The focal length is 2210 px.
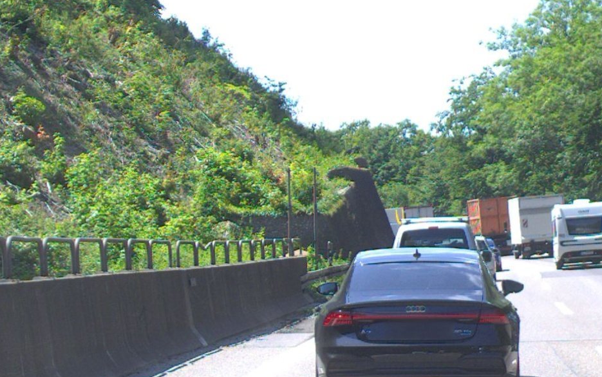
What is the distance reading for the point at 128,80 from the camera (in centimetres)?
7420

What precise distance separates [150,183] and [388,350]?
43491mm

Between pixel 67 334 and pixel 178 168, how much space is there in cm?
4802

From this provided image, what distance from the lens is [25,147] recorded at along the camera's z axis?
6126cm

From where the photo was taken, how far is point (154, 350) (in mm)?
26102

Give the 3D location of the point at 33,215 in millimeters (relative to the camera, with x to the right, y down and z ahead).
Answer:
(-6239, 638, 51673)

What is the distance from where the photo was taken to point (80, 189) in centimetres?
6038

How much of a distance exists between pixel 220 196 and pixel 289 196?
5.61 meters

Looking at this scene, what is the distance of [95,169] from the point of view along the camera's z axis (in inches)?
2398

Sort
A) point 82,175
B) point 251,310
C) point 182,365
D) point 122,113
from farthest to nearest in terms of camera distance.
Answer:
point 122,113 → point 82,175 → point 251,310 → point 182,365

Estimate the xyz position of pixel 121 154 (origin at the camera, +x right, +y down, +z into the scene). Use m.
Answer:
(-5.44, -1.03, 67.17)

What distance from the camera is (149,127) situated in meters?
70.9

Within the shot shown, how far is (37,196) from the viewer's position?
56510mm

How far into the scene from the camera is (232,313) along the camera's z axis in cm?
3444

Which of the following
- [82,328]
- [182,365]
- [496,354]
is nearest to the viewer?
[496,354]

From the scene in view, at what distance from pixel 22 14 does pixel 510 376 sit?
56.6m

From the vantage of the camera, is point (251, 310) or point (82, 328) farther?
point (251, 310)

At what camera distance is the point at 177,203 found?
62.3 meters

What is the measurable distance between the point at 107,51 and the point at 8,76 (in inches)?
566

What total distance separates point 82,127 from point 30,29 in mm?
7920

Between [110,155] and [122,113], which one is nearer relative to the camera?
[110,155]

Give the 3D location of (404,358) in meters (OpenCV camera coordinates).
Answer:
(0.88, 1.45, 18.93)
